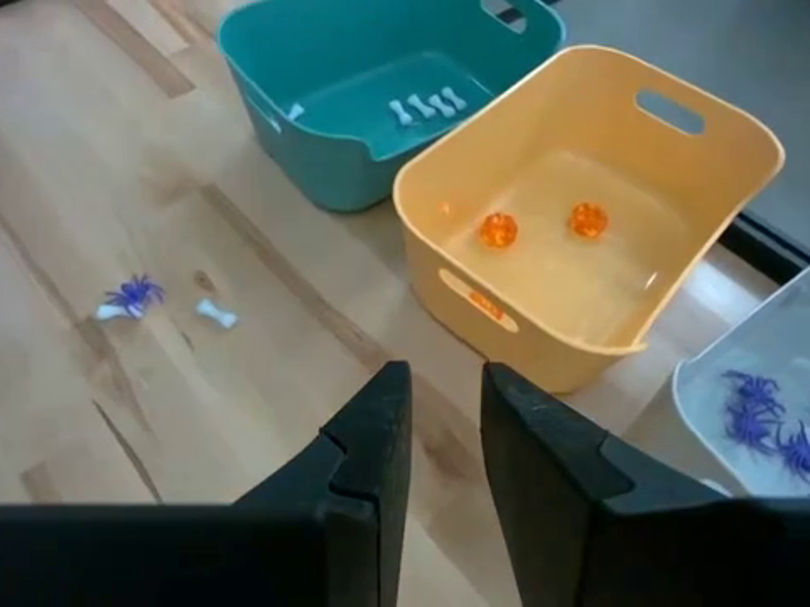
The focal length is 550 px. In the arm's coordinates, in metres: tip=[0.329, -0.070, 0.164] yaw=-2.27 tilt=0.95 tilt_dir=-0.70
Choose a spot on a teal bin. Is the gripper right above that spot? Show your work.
Teal bin: at (331, 58)
Where the gripper would land: (427, 551)
Offset right in the image: about -0.067 m
Offset up in the image: about 0.337 m
Image right, in the arm's axes = (cos(yaw), sin(yaw)) = (cos(-2.27), sin(-2.27)) = (-0.644, -0.765)
Image up, in the arm's axes = (-sin(yaw), cos(yaw)) = (0.765, -0.644)
Move = offset right * image right + offset up * image up = -0.067 * (-0.644, -0.765) + 0.337 * (0.765, -0.644) = (0.301, -0.166) m
New position = tip + move = (0.329, -0.070) + (0.301, -0.166) = (0.630, -0.236) m
Distance to move = sqrt(0.301^2 + (-0.166)^2) = 0.344 m
Lined up (within 0.02 m)? 0.344 >= 0.02, so no
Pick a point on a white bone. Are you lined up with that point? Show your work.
White bone: at (226, 319)
Where the gripper would land: (427, 551)
Offset right in the image: about -0.114 m
Offset up in the image: about 0.121 m
Image right, in the arm's axes = (cos(yaw), sin(yaw)) = (cos(-2.27), sin(-2.27)) = (-0.644, -0.765)
Image up, in the arm's axes = (-sin(yaw), cos(yaw)) = (0.765, -0.644)
Move = offset right * image right + offset up * image up = -0.114 * (-0.644, -0.765) + 0.121 * (0.765, -0.644) = (0.166, 0.009) m
New position = tip + move = (0.329, -0.070) + (0.166, 0.009) = (0.495, -0.061) m
Distance to move = sqrt(0.166^2 + 0.009^2) = 0.166 m
Lined up (within 0.02 m)? 0.166 >= 0.02, so no
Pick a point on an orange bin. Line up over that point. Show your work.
Orange bin: at (604, 135)
Where the gripper would land: (427, 551)
Offset right in the image: about 0.125 m
Offset up in the image: about 0.260 m
Image right, in the arm's axes = (cos(yaw), sin(yaw)) = (cos(-2.27), sin(-2.27)) = (-0.644, -0.765)
Image up, in the arm's axes = (-sin(yaw), cos(yaw)) = (0.765, -0.644)
Move = offset right * image right + offset up * image up = 0.125 * (-0.644, -0.765) + 0.260 * (0.765, -0.644) = (0.118, -0.263) m
New position = tip + move = (0.329, -0.070) + (0.118, -0.263) = (0.447, -0.333) m
Distance to move = sqrt(0.118^2 + (-0.263)^2) = 0.288 m
Lined up to begin with (within 0.02 m)? 0.288 >= 0.02, so no
